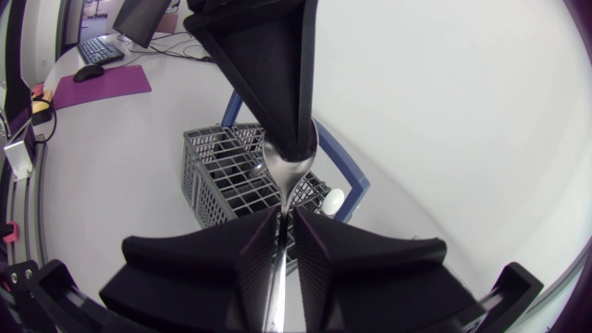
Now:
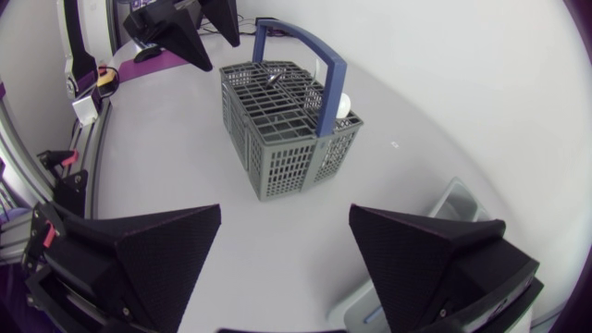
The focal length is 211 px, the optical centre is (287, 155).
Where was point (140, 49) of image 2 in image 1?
[82, 63]
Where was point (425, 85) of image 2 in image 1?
[380, 135]
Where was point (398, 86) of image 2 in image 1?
[351, 133]
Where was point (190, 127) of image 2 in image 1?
[143, 194]
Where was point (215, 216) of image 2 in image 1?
on the gripper
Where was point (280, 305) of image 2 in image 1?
out of view
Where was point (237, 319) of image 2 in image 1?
out of view
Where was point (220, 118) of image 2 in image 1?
[177, 183]
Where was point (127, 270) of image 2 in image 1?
on the gripper
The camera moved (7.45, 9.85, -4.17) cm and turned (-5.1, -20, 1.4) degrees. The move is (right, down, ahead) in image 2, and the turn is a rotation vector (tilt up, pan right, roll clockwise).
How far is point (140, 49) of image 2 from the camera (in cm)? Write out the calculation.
Match in image 1: (82, 63)
Lens distortion: too large to triangulate
Depth by eye: about 73.2 cm
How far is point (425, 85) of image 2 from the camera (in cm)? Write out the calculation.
Match in image 1: (380, 135)
Lens distortion: too large to triangulate
Depth by eye: about 56.2 cm
